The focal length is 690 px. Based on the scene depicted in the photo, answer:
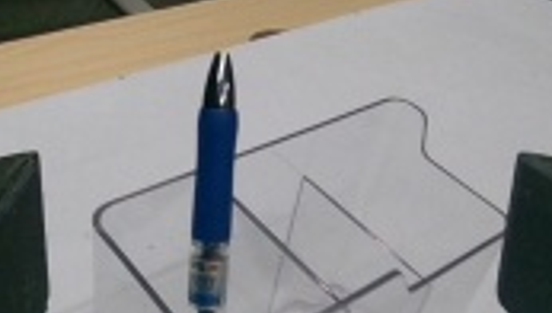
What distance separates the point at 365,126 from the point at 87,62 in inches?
10.60

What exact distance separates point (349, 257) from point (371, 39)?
30.5 centimetres

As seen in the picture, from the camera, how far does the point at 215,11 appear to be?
550mm

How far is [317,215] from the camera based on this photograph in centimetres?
24.2

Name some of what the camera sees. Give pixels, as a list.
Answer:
- clear plastic organizer (304,289)

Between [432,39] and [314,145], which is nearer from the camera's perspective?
[314,145]

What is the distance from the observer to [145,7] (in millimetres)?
1695

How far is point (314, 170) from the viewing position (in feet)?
0.800

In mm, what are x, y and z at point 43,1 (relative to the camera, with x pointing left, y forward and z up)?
(583, 1706, 386)

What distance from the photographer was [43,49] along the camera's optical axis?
1.515 feet

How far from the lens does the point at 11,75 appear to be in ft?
1.419

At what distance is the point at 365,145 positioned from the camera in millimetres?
254

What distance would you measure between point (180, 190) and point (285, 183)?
0.155 ft

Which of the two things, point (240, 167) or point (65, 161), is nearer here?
point (240, 167)

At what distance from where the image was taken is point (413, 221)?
0.259 m

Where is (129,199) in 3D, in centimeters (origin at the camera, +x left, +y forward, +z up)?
(4.1, 18.9, -1.2)

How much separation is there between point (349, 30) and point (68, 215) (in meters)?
0.277

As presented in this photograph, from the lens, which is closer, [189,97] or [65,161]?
[65,161]
